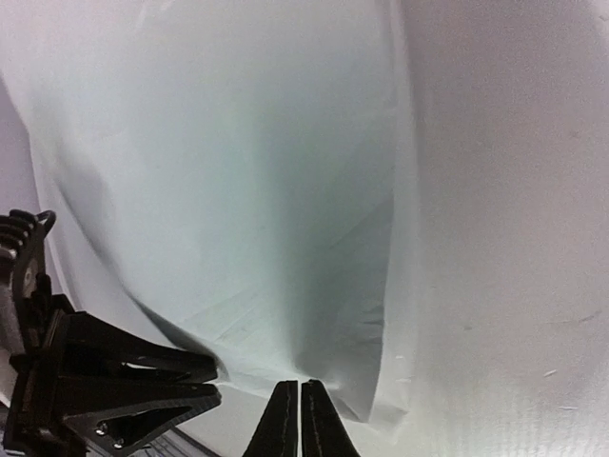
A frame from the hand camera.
less depth (the spot at (110, 283) vs the spot at (293, 251)) - The spot at (293, 251)
the spot at (459, 166) depth (from camera) - 7.5 centimetres
viewer distance to the spot at (95, 387) - 11.9 centimetres
camera-to-spot at (198, 417) distance - 23.0 centimetres
closer to viewer the spot at (179, 248) vs the spot at (301, 405) - The spot at (301, 405)
the spot at (110, 283)–the spot at (301, 405) distance - 26.5 centimetres
